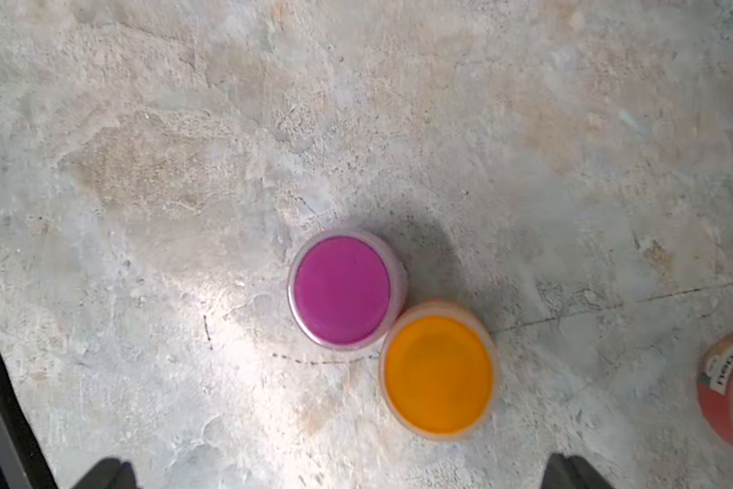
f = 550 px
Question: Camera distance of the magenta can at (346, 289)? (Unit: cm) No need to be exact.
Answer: roughly 16 cm

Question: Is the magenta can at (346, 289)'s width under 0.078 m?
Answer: yes

